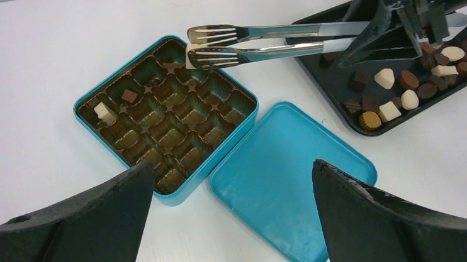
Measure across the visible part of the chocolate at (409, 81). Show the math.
True size ~ 3.4 cm
Edges: (401, 73), (416, 88)
Size in pixels = sqrt((416 - 401)**2 + (88 - 73)**2) = 21 px
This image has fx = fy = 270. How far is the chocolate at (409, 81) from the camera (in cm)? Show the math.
Depth = focal length * true size / size in pixels = 270 * 3.4 / 21 = 43.7 cm
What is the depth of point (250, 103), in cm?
37.3
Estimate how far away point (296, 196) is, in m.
0.373
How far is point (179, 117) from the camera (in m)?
0.395
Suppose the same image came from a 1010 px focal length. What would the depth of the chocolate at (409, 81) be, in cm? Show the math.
Depth = focal length * true size / size in pixels = 1010 * 3.4 / 21 = 163.5 cm
